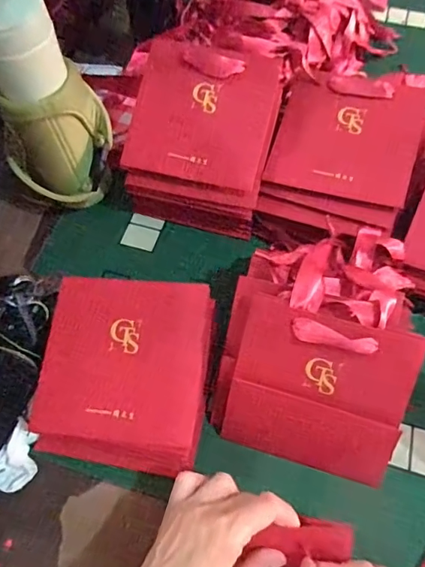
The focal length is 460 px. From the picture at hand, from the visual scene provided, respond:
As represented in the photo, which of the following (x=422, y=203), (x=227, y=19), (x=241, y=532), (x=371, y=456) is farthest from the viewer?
(x=227, y=19)

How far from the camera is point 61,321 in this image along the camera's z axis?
16.32 inches

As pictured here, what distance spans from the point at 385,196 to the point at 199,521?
33.6 centimetres

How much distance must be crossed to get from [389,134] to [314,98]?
0.087m

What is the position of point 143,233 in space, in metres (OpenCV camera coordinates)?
(-0.078, -0.057, 0.528)

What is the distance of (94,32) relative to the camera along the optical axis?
57.9 cm

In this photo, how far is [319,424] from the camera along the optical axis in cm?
39.1

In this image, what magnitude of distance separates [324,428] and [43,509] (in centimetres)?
25.0

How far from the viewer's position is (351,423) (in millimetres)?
383

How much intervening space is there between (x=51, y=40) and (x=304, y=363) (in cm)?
35.2

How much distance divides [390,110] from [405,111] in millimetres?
14

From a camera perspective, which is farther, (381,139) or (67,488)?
(381,139)

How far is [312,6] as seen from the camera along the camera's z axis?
59.7 cm

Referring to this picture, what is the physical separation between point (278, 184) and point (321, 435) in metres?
0.246

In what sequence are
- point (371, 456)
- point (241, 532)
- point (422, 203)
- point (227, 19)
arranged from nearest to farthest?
1. point (241, 532)
2. point (371, 456)
3. point (422, 203)
4. point (227, 19)

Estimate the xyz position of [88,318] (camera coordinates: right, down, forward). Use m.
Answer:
(-0.111, 0.032, 0.416)

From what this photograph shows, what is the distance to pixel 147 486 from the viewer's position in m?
0.395

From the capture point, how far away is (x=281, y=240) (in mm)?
494

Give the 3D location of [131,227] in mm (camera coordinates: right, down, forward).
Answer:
(-93, -64, 530)

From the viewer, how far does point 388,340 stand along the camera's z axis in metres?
0.358

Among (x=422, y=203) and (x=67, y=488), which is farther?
(x=422, y=203)

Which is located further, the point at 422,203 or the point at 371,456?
the point at 422,203

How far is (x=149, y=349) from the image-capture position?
15.99 inches
